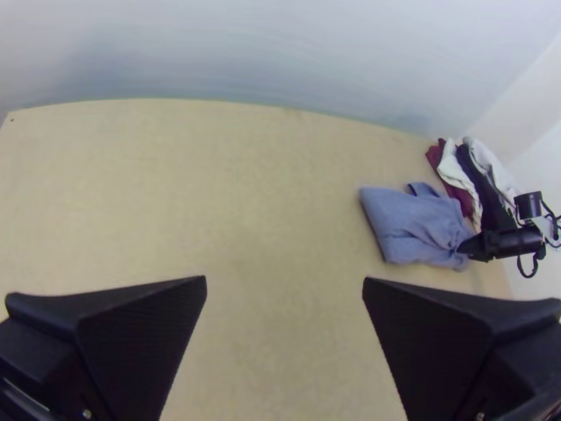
From the look of it, the spot at pixel (474, 272) is 52.5 cm from the camera.
Relative to the camera, the spot at pixel (183, 401) is deeper than the spot at pixel (86, 309) by 17.9 cm.
The camera sees the spot at pixel (353, 366) at a depth of 31.4 cm.
In this image, the depth of the spot at pixel (206, 150) is roughly 40.2 cm.
The 3D distance between the spot at pixel (86, 309) and the spot at pixel (353, 366) comes to 36.0 cm.
